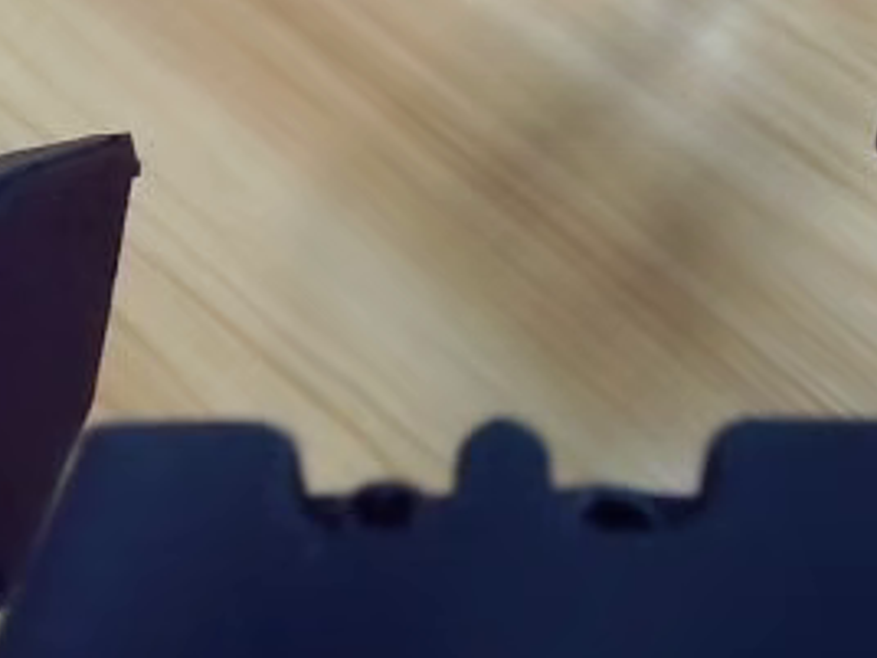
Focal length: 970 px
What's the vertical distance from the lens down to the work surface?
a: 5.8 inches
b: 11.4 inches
b
